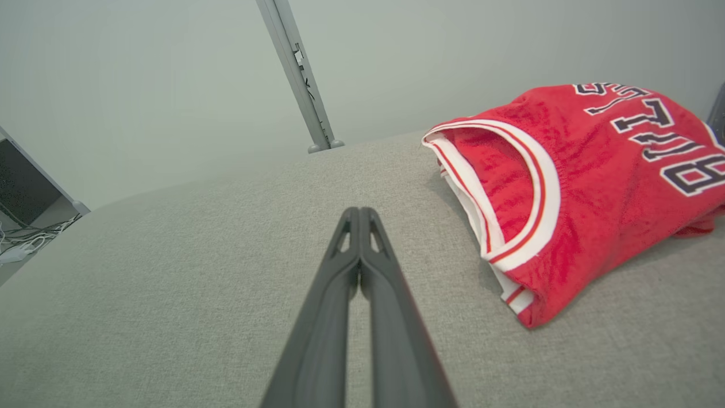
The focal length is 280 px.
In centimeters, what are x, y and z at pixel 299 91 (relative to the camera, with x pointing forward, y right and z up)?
(72.2, -16.3, 29.1)

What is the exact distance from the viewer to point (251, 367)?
0.716ft

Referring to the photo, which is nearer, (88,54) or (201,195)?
(201,195)

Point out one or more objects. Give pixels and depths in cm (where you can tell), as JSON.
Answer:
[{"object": "garment", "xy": [582, 185], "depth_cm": 20.4}, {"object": "floor", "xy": [7, 276]}]

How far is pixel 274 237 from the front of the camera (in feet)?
1.05

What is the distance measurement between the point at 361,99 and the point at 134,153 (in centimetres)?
75.8

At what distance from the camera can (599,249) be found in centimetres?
18.8

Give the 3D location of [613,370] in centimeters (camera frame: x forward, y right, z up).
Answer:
(16.2, 15.0, -10.0)

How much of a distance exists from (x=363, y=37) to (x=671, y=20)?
655mm

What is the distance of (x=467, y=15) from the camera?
58.6 cm

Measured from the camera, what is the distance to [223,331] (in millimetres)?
247

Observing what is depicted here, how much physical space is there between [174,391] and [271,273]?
0.387 ft

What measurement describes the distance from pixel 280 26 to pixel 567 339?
2.439ft

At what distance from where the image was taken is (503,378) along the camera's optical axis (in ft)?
0.57

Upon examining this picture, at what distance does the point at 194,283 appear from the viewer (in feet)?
0.98

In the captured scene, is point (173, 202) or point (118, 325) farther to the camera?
point (173, 202)

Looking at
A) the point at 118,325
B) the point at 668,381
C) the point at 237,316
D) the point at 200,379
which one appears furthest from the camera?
the point at 118,325

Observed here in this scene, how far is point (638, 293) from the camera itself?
188 mm
